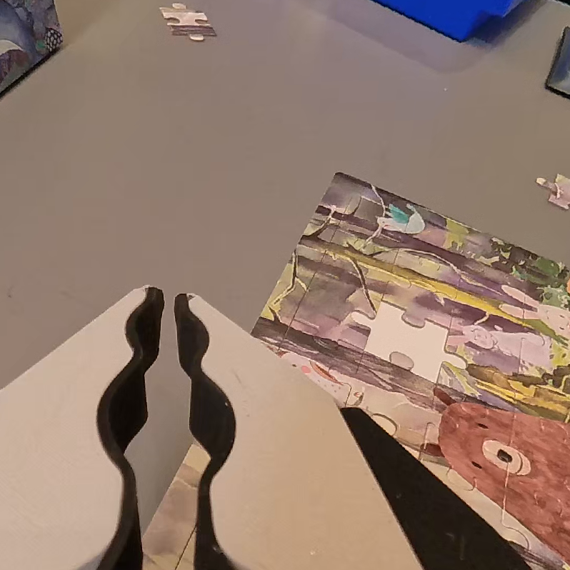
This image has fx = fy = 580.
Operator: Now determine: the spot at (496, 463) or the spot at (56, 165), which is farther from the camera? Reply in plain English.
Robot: I think the spot at (56, 165).
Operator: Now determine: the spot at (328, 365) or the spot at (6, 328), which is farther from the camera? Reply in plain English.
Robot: I think the spot at (328, 365).
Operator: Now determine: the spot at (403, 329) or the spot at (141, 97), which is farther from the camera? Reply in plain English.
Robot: I think the spot at (141, 97).
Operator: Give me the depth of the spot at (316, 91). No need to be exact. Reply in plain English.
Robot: Roughly 0.39 metres.
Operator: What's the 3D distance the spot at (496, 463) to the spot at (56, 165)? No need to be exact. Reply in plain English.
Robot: Approximately 0.23 metres.
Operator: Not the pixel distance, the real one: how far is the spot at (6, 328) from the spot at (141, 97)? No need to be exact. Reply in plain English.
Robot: Around 0.18 metres.
